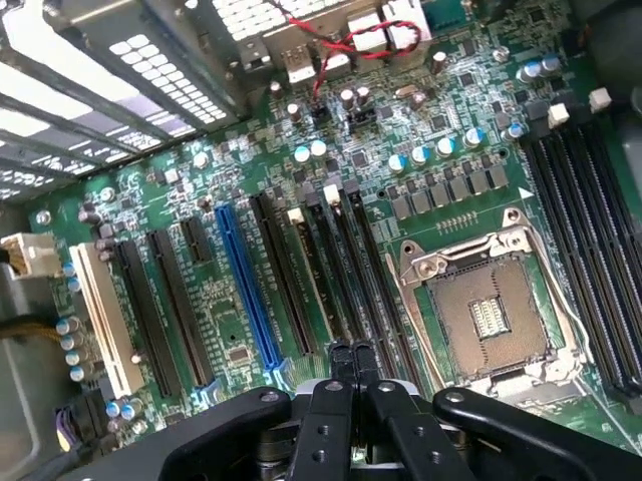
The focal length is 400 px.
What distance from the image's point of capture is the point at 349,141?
213 mm

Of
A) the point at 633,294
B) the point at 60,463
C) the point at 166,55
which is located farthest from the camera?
the point at 633,294

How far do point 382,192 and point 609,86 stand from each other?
0.407 feet

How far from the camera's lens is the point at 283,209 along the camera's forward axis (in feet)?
0.707

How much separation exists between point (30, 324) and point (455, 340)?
227 mm

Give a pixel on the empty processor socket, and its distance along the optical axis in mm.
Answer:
(493,311), 206 mm

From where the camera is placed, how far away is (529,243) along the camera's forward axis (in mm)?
203

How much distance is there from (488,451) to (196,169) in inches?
7.54

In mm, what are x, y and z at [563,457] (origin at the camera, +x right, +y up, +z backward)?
(49, -43, -78)

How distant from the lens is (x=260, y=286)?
0.713 ft

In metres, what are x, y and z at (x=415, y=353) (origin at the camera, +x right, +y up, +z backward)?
(0.050, -0.057, -0.208)

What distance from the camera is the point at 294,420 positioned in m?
0.102

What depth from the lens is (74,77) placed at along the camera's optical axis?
138 mm

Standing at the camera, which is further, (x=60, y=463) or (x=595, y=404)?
(x=595, y=404)

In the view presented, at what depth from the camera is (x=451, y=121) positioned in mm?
208

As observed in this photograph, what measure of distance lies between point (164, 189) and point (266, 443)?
6.56 inches

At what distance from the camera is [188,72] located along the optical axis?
0.153 metres
